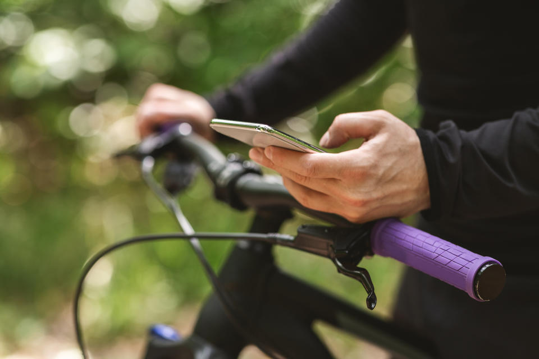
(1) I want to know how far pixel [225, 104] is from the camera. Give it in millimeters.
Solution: About 966 mm.
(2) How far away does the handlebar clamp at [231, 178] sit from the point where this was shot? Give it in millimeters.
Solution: About 724 mm.
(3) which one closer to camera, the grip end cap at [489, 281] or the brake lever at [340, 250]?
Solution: The grip end cap.
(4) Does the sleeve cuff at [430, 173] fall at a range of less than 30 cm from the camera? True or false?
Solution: False.
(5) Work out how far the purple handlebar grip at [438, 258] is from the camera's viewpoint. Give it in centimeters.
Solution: About 52.0 cm.
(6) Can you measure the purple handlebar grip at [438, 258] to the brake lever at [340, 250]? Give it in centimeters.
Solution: About 8.8 cm.
